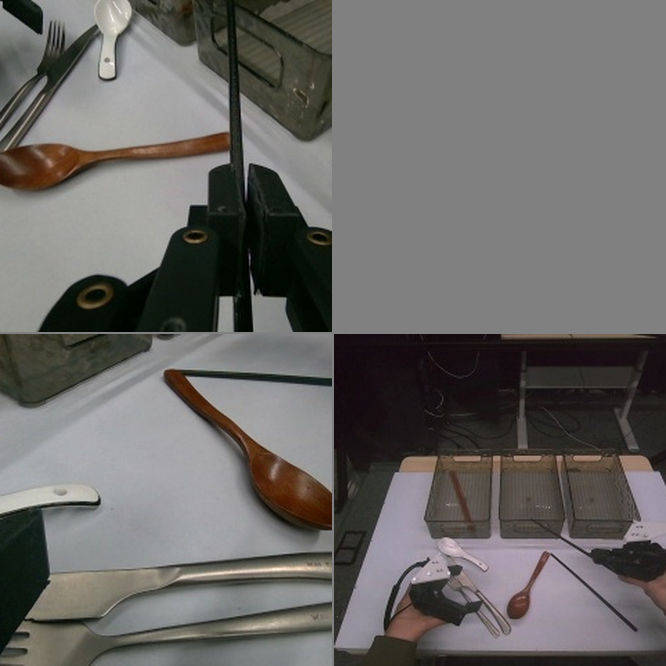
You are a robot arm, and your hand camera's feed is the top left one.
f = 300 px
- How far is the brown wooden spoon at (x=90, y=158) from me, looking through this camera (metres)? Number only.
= 0.236
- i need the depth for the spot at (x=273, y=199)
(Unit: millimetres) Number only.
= 74
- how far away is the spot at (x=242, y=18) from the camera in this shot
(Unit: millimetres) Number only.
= 206
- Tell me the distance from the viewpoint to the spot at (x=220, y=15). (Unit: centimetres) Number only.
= 22.9
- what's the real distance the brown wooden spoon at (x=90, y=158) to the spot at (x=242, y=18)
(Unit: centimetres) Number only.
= 15.0
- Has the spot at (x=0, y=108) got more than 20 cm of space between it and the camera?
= Yes
